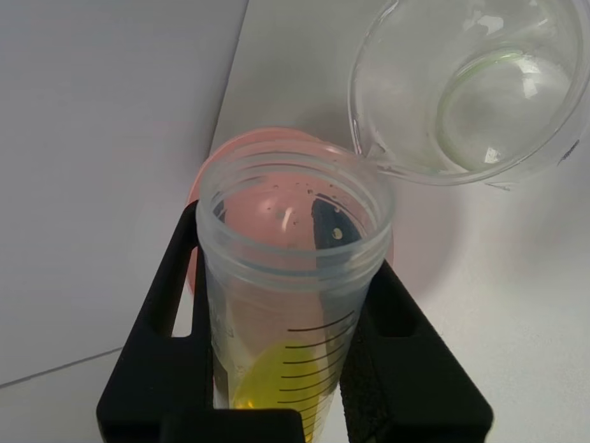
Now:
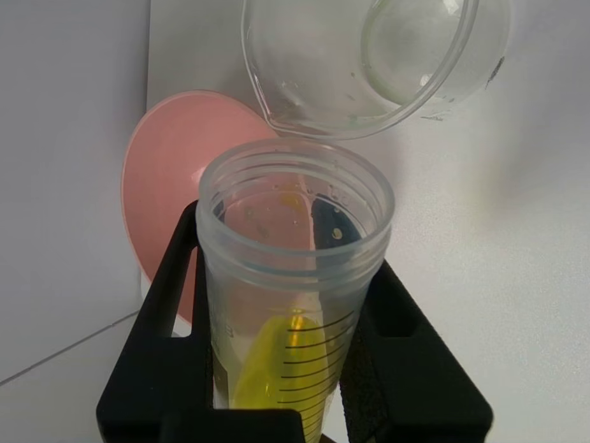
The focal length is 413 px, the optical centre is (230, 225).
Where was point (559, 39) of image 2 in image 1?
out of view
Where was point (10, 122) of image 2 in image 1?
[97, 123]
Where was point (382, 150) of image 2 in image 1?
[442, 210]
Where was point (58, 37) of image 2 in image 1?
[156, 58]
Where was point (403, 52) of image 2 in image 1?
[478, 123]
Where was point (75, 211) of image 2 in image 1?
[129, 218]
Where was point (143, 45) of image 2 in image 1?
[224, 79]
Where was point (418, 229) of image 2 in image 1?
[467, 292]
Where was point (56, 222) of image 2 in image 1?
[111, 224]
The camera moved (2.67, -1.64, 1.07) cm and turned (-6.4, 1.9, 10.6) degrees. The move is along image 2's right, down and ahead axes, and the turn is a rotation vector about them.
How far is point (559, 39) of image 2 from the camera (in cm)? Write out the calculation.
Same point in image 1: out of view, so can't triangulate
Estimated depth: about 18.5 cm
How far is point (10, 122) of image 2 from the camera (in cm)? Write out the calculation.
Same point in image 1: (97, 123)
Lens distortion: small
Without the rotation = (97, 123) rotated by (6.4, -1.9, -10.6) degrees = (56, 100)
Shift in x = 56 - 10 = 46 px
Pixels from centre = 56 - 230 = -174 px
Depth = (focal length * move right - pixels from centre * move ahead) / shift = (413 * 2.67 - (-174) * 1.07) / 46 = (1102.71 - (-186.18)) / 46 = 1288.89 / 46 = 28.0 cm
